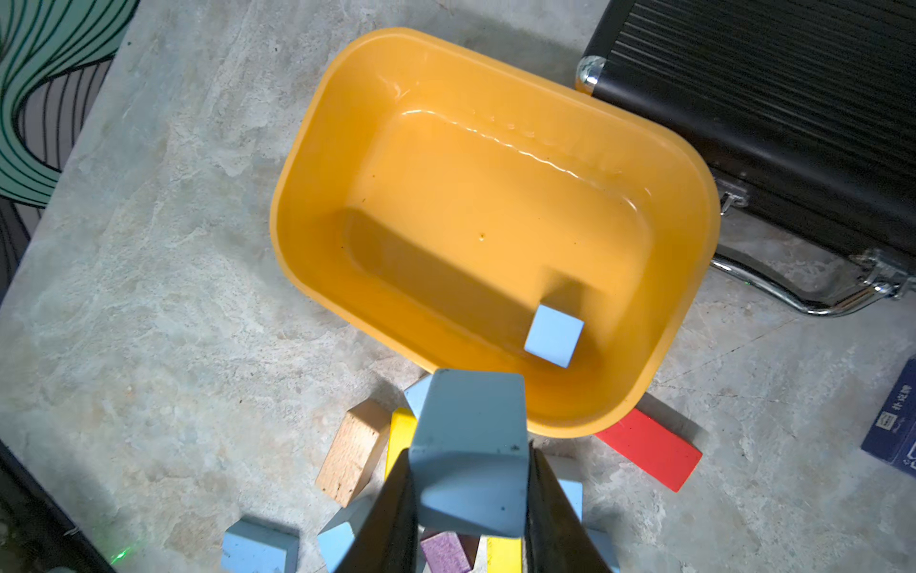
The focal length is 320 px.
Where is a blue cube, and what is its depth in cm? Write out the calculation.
Location: (259, 550)
Opposite edges: (222, 544), (297, 552)
Span in the image = √((297 − 222)² + (552 − 544)²) = 75 px
Physical span ≈ 6.4 cm
Distance from the camera = focal length × physical span ÷ span in the image = 320 × 6.4 ÷ 75 = 27.3 cm
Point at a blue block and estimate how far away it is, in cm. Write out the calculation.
Location: (469, 450)
Opposite edges: (410, 448), (528, 456)
Span in the image = √((528 − 410)² + (456 − 448)²) = 118 px
Physical span ≈ 2.8 cm
Distance from the camera = focal length × physical span ÷ span in the image = 320 × 2.8 ÷ 118 = 7.6 cm
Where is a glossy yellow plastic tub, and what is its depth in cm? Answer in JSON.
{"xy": [475, 194], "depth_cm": 24.4}
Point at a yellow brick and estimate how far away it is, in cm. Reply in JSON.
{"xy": [402, 419], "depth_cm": 24.0}
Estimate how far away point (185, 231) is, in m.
0.303
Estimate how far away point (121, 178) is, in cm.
32.0
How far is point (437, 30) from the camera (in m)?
0.259
